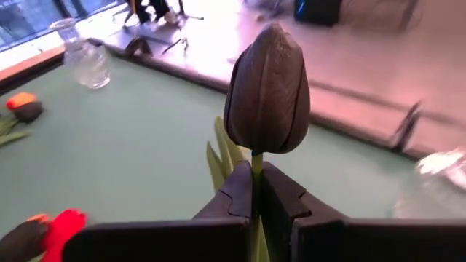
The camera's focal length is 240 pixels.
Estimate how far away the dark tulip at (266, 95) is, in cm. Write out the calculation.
Real size: about 4.5 cm
Edges: (266, 27), (266, 151)
Size in the image = 151 - 27 = 124 px
Depth = focal length * real size / size in the image = 240 * 4.5 / 124 = 8.7 cm
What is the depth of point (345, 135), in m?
0.362
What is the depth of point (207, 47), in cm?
249.7
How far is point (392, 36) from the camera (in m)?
2.379
